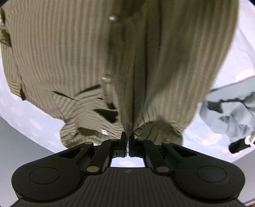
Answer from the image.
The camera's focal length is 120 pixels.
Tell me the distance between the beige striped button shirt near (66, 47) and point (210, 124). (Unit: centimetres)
28.4 centimeters
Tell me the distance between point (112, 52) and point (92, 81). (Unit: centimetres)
6.0 centimeters
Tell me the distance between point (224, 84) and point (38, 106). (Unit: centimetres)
42.4 centimeters
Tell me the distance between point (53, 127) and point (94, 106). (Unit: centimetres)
24.7 centimeters
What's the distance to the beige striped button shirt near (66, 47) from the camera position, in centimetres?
13.8 centimeters
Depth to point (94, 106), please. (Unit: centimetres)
21.2 centimeters
